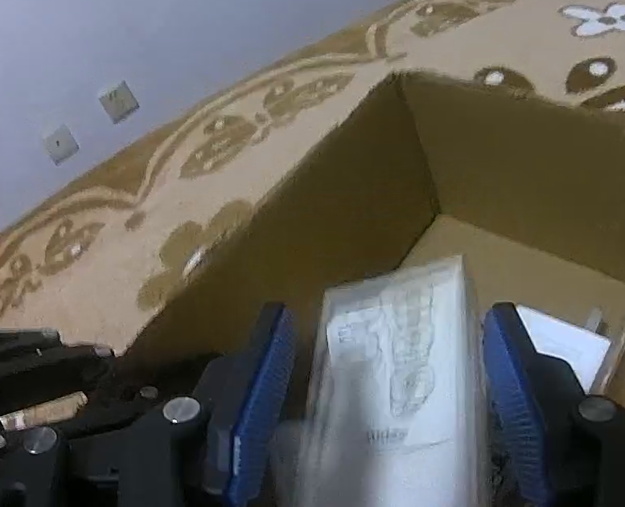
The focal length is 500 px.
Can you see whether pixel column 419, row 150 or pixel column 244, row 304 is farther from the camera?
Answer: Pixel column 419, row 150
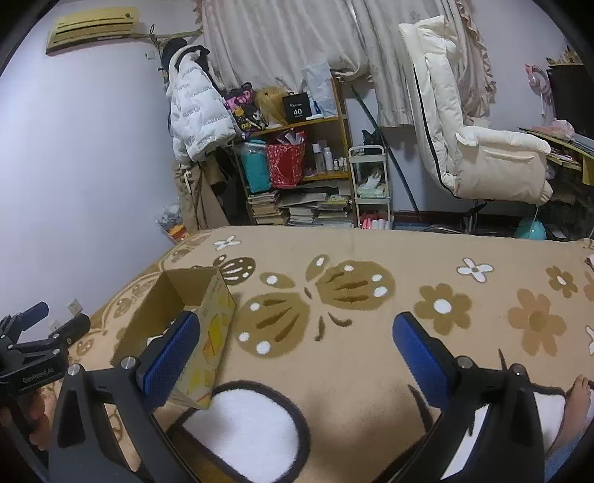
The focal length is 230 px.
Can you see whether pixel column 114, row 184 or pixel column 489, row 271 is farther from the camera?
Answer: Pixel column 114, row 184
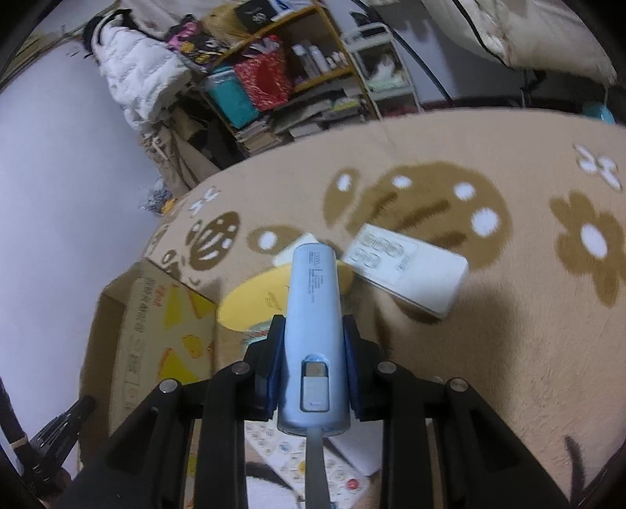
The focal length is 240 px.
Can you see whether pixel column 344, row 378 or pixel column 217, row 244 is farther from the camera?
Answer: Pixel column 217, row 244
